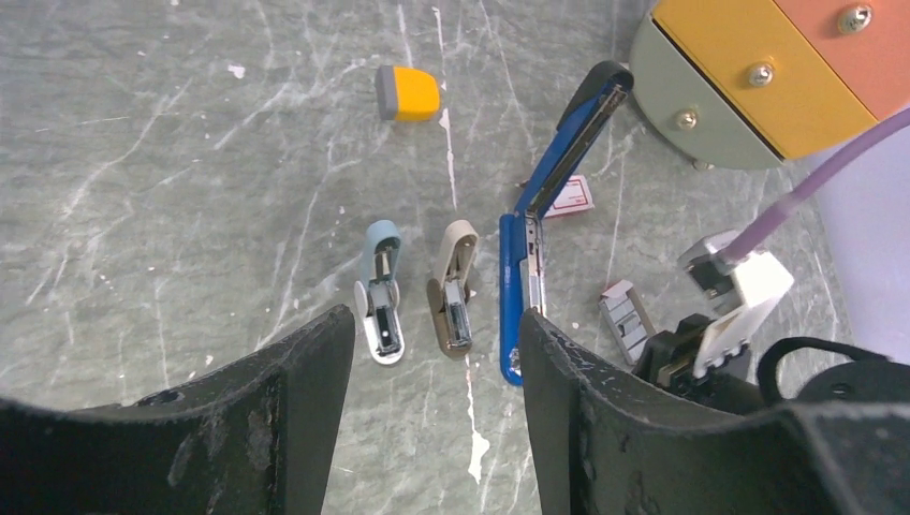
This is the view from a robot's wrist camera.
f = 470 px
Width of the orange-yellow block @ (406, 85) greater than 10 centimetres? Answer yes or no.
no
Distance of the blue stapler @ (604, 88) relative to the orange-yellow block @ (406, 85)? Round it.
Somewhere around 17 centimetres.
